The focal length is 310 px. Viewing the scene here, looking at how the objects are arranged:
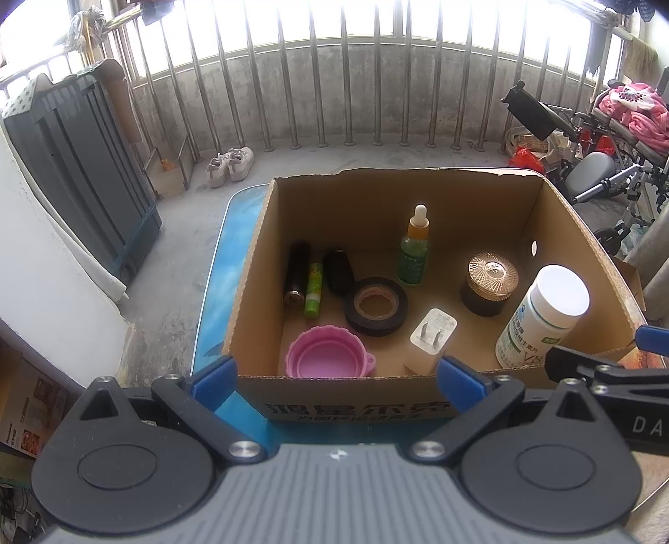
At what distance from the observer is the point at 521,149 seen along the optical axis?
1.084 meters

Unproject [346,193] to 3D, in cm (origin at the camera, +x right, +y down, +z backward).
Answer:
(0.9, -9.6, -32.0)

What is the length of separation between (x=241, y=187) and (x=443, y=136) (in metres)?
1.072

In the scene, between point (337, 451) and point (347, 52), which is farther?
point (347, 52)

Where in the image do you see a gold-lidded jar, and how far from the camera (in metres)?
(489, 285), 0.283 metres

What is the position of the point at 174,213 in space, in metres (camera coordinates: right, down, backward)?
(-0.742, -0.325, -1.253)

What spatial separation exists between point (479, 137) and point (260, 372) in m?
1.686

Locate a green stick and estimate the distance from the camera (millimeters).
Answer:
(314, 290), 330 millimeters

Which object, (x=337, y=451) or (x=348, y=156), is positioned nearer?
(x=337, y=451)

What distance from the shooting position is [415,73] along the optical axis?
3.988 feet

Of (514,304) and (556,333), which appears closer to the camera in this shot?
(556,333)

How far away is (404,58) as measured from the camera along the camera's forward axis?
3.811 feet

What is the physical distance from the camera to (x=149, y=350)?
82.4 cm

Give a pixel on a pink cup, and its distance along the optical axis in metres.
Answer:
(328, 352), 0.291 metres

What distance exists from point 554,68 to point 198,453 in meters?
1.870

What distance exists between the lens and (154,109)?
4.364 feet

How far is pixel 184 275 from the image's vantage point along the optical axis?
100.7 cm

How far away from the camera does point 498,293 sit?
0.279 m

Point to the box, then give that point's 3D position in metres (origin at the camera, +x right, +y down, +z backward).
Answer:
[556, 218], at (0.233, -0.071, -0.267)

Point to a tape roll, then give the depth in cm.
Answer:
[376, 306], 32.4 cm

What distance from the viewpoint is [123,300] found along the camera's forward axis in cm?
91.6

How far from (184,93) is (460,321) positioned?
1.737 meters

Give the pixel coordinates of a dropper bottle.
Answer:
(414, 249)
